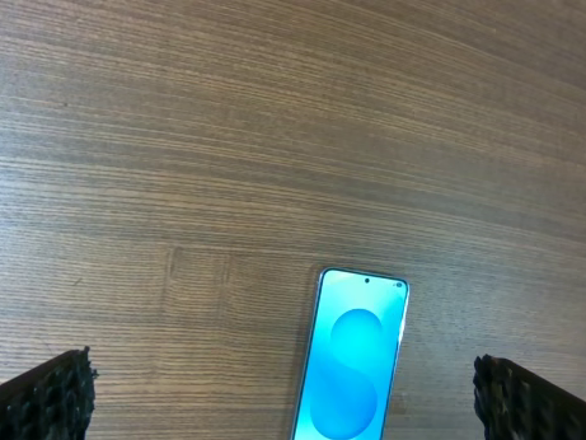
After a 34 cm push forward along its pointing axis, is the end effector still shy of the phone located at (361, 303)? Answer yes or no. No.
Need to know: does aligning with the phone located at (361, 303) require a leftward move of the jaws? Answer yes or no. No.
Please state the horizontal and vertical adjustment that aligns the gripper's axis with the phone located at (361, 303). 4.9 cm right / 10.4 cm down.
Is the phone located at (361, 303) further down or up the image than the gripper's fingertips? Up.
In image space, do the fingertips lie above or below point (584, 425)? Above.
